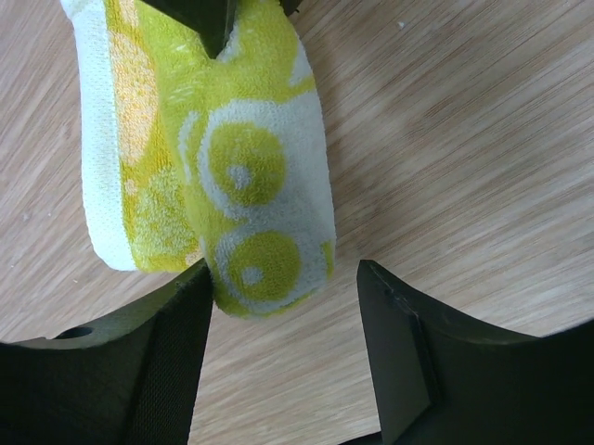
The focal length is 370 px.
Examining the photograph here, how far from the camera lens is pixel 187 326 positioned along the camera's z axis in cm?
10.8

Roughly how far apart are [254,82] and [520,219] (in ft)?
0.342

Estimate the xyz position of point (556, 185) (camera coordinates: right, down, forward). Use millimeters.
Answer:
(89, -13, 124)

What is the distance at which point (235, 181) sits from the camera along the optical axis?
0.363 ft

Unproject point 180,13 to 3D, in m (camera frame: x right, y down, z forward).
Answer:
(-0.023, -0.042, 0.072)

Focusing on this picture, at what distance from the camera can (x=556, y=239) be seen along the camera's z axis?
0.129 meters

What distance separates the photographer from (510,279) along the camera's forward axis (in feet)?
0.453

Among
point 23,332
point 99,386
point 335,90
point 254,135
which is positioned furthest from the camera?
point 23,332

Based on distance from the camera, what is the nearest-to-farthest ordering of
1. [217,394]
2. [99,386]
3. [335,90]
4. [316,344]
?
[99,386], [335,90], [316,344], [217,394]

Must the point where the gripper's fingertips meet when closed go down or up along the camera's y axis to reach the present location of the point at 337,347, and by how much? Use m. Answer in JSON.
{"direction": "down", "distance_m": 0.040}

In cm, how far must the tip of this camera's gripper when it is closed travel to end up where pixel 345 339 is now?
4.9

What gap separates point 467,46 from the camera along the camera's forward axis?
121mm

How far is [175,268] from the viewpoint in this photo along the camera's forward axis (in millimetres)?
160

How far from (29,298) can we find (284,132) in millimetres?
230

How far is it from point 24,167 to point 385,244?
7.96 inches

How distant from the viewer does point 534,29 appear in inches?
4.47

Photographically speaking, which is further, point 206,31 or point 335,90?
point 335,90

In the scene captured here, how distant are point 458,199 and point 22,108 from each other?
22.0cm

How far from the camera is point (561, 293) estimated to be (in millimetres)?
134

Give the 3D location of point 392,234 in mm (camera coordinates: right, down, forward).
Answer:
(38, 4, 148)

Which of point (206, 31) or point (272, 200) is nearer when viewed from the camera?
point (206, 31)

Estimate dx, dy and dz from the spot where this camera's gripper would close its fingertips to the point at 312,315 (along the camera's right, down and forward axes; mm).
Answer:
(10, 25, 23)

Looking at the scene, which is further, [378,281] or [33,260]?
[33,260]

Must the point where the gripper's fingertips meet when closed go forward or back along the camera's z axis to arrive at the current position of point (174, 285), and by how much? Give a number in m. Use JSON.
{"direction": "back", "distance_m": 0.037}

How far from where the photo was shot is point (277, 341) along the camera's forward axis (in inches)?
7.21

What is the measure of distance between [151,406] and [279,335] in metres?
0.105

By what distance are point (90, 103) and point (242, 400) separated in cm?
16.8
